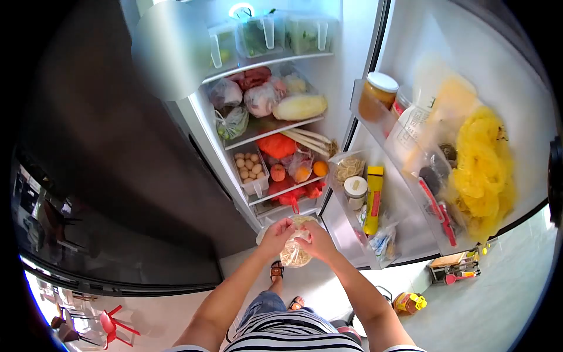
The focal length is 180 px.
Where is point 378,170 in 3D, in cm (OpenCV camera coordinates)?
(29.2, -3.9, 53.1)

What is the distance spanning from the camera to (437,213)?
0.241 metres

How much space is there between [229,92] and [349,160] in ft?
1.687

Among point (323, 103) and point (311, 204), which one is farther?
point (311, 204)

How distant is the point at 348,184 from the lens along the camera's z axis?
604 millimetres

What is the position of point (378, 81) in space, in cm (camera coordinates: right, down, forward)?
(19.0, -20.9, 29.9)

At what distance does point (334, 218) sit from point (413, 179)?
1019 millimetres

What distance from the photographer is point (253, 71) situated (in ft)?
1.932

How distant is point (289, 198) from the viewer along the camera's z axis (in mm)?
1026

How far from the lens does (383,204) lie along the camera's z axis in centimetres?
57.3

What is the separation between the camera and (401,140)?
287 mm

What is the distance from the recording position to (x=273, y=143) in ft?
2.736

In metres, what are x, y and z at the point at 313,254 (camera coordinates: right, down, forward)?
(0.069, 0.195, 0.462)

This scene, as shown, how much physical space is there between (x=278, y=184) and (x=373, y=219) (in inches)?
23.21

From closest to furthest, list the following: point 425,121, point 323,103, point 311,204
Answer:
point 425,121
point 323,103
point 311,204

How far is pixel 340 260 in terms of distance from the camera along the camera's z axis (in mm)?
418

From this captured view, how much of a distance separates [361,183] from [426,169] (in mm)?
354

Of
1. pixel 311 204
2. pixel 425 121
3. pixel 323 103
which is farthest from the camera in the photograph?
pixel 311 204

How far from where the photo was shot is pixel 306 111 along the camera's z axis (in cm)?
67.5

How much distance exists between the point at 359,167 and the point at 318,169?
0.322 m

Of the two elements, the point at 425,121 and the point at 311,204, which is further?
the point at 311,204

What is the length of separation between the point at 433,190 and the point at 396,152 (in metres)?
0.113
